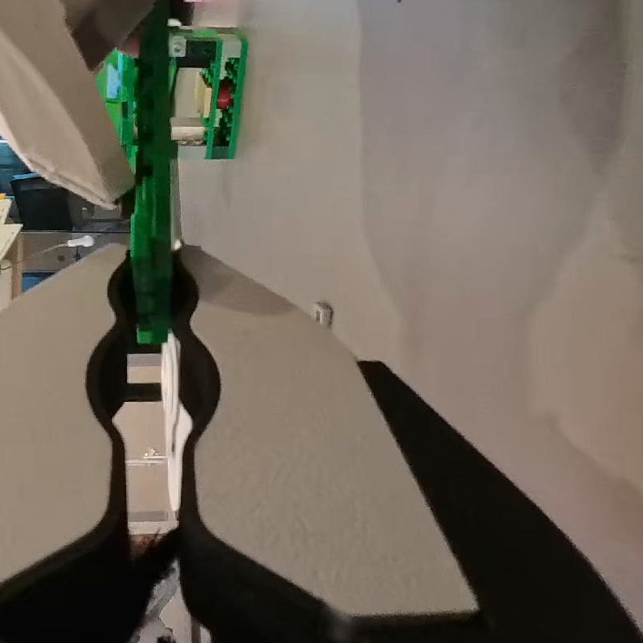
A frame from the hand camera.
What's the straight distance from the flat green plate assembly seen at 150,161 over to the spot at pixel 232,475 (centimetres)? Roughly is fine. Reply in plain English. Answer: Straight-line distance, the flat green plate assembly seen at 150,161 to the spot at pixel 232,475: 6 centimetres.
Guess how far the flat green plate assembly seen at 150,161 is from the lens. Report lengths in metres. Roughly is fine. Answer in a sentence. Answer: The flat green plate assembly seen at 150,161 is at a depth of 0.12 metres.
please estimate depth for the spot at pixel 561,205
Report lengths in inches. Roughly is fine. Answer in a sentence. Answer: The camera is separated from the spot at pixel 561,205 by 5 inches.
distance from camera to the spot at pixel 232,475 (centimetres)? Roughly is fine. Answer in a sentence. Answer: The spot at pixel 232,475 appears at a camera distance of 8 centimetres.
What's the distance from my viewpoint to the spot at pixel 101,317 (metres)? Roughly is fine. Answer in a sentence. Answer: From the viewpoint of this photo, the spot at pixel 101,317 is 0.10 metres away.
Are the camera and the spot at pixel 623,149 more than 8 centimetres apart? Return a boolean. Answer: true
